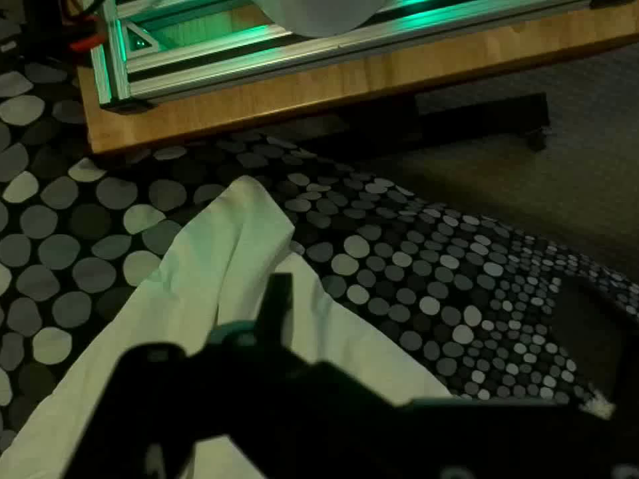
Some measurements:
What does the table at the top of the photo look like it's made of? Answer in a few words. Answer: Brown wood
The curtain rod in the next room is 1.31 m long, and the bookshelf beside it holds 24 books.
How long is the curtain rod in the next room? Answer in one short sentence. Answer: The curtain rod is 1.31 m long.
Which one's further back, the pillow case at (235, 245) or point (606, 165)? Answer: point (606, 165)
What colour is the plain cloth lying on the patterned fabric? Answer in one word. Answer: White
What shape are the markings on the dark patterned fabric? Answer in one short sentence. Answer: The markings are roundish spots.
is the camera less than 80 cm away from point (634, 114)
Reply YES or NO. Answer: NO
